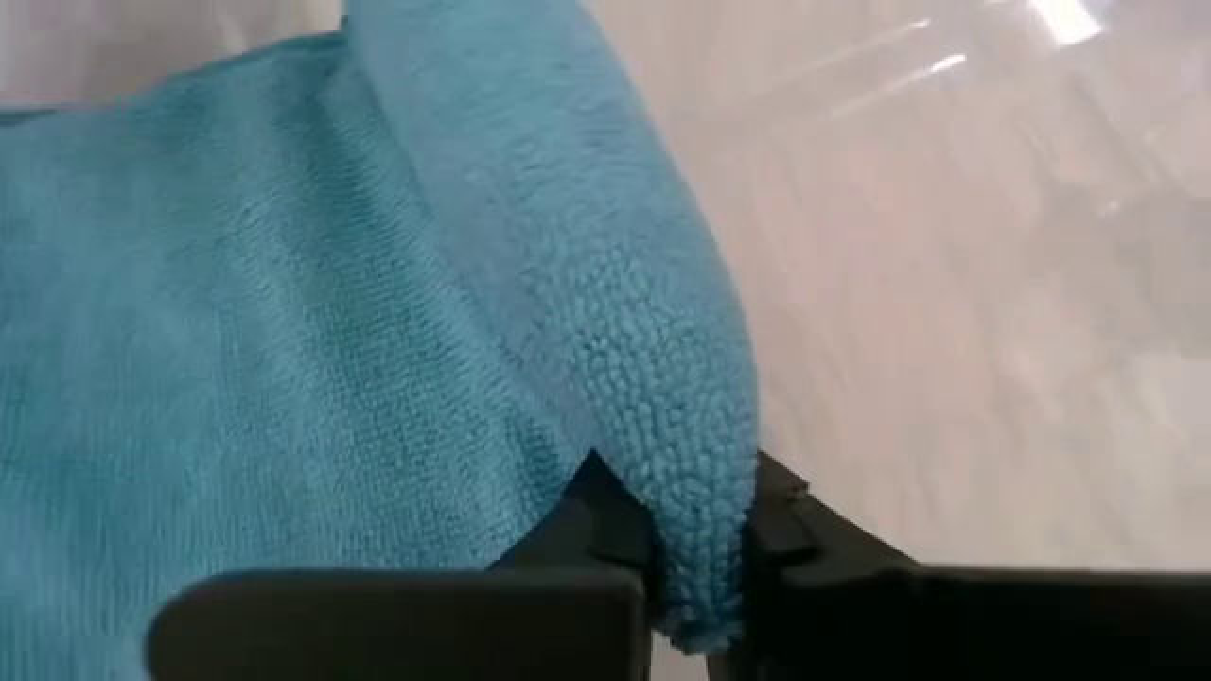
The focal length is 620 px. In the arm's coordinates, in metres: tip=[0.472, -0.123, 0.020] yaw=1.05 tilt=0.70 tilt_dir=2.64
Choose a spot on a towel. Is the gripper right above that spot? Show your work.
Towel: pixel (691, 530)
Spot straight below the gripper: (667, 452)
Error right in the image ≈ 0.001 m
Error up in the image ≈ -0.016 m
Image right, in the arm's axes = (cos(yaw), sin(yaw)) = (cos(1.05), sin(1.05)) = (0.498, 0.867)
Image up, in the arm's axes = (-sin(yaw), cos(yaw)) = (-0.867, 0.498)
Move = error right × image right + error up × image up = 0.001 × (0.498, 0.867) + (-0.016) × (-0.867, 0.498) = (0.014, -0.007) m
Target = tip + move = (0.472, -0.123) + (0.014, -0.007) = (0.486, -0.130) m
Length of the move = √(0.014² + (-0.007)²) = 0.016 m
Lined up (within 0.02 m)? 0.016 < 0.02, so yes
